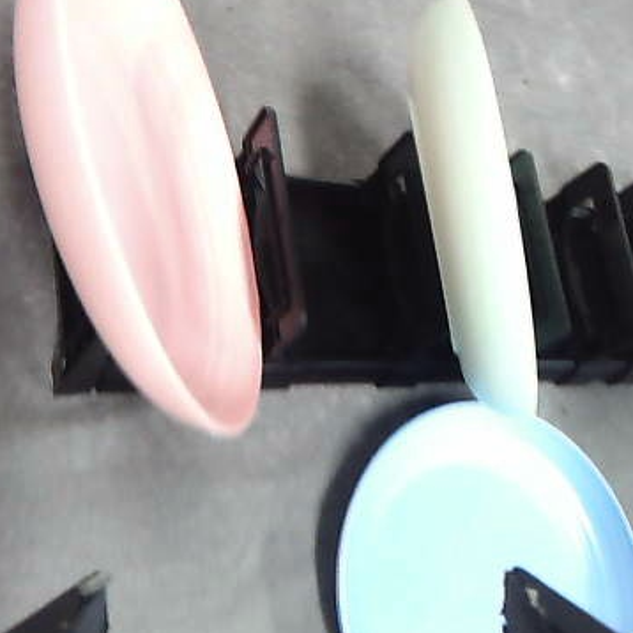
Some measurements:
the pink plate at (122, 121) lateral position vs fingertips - left: 0.073 m
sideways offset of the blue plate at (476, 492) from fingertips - right: 0.094 m
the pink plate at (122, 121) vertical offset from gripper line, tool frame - up: 0.064 m
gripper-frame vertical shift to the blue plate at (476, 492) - down: 0.133 m
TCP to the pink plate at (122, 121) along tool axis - 0.227 m
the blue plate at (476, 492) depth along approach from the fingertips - 0.299 m
